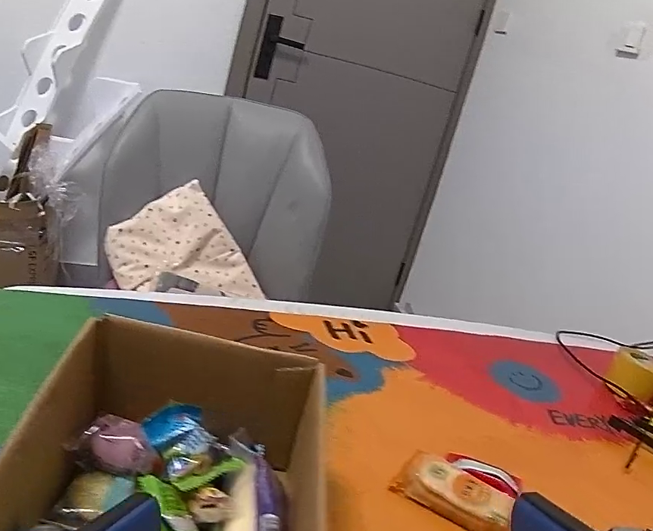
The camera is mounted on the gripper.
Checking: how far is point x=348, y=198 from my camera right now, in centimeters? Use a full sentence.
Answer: From where the picture was taken, point x=348, y=198 is about 215.7 cm away.
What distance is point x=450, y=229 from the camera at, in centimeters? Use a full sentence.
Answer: Seen from the camera, point x=450, y=229 lies at a depth of 203.8 cm.
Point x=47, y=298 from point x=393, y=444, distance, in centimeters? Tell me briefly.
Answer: Straight-line distance, point x=47, y=298 to point x=393, y=444: 37.9 cm.
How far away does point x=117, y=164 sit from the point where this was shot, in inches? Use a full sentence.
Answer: Point x=117, y=164 has a depth from the camera of 40.6 in.
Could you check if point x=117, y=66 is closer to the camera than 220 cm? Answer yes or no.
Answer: yes
